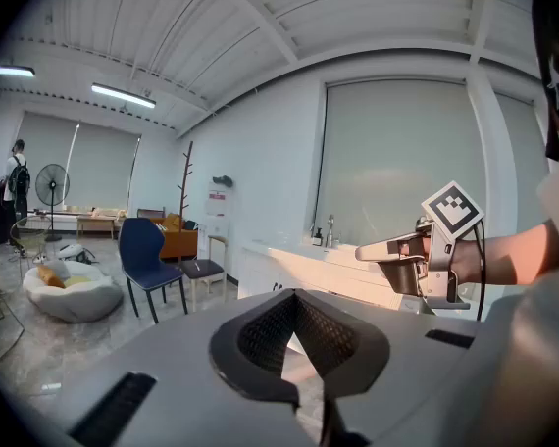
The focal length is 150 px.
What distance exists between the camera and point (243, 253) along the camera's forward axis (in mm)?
1054

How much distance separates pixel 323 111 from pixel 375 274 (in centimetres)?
165.2

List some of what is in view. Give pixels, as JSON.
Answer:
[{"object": "person", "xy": [13, 171]}]

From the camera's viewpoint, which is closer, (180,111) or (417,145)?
(417,145)

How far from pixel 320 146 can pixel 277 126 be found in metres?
0.60

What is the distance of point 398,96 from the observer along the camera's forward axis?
2.946ft

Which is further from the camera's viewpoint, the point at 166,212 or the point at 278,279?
the point at 166,212

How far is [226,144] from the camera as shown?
6.982 ft

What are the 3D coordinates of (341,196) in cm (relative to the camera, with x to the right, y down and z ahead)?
(58.1, -25.0, 129.0)

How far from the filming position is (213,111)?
2.27m

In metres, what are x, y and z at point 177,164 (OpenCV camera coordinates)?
(-2.907, -1.615, 3.540)

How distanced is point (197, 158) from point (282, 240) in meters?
2.64

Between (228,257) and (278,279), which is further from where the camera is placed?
(228,257)

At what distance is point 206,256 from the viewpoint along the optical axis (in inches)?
69.94

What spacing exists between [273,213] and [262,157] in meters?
0.71

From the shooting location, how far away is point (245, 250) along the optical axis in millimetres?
1042

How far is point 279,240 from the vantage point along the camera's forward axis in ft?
4.74

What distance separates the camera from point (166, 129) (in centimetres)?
307.7
